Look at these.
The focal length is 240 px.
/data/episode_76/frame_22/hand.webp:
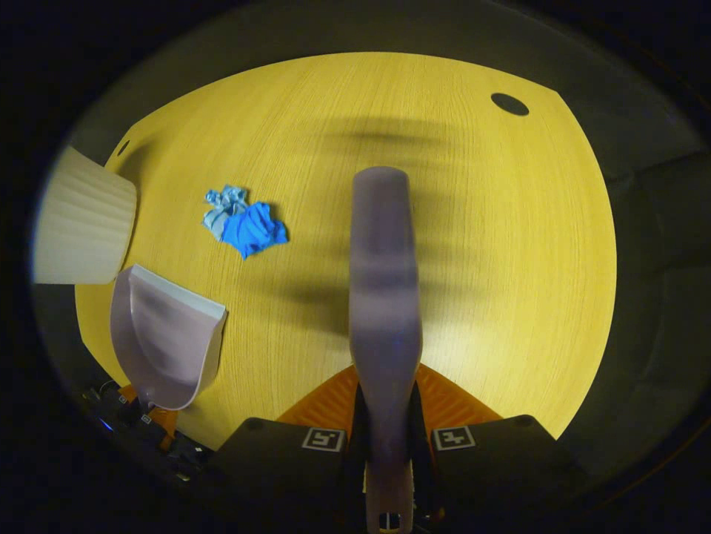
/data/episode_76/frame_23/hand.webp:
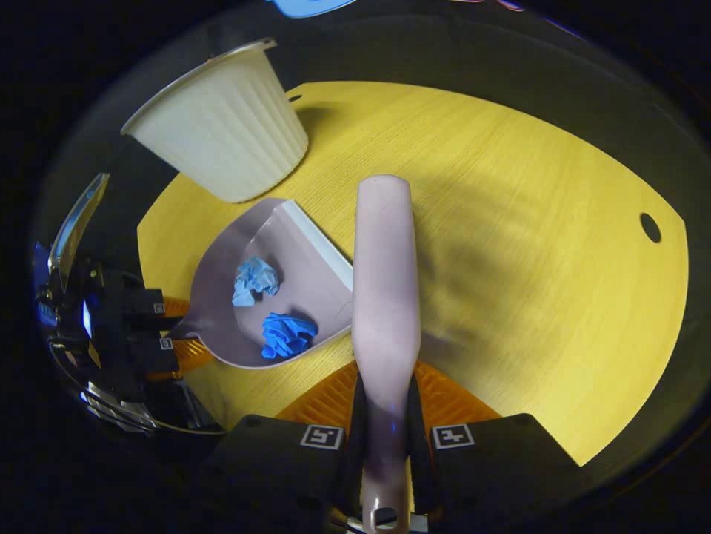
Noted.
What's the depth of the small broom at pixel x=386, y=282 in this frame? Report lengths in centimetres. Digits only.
11.4
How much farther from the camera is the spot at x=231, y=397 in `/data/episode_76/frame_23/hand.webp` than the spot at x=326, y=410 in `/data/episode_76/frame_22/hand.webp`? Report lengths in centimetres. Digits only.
14.4
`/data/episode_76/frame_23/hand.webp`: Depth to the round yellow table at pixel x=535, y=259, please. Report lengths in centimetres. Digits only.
18.3
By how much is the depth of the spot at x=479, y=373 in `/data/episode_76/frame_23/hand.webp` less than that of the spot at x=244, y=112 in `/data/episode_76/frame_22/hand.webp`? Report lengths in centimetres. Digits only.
5.6
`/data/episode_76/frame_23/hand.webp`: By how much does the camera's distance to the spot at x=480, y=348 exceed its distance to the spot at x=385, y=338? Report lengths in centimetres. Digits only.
7.4
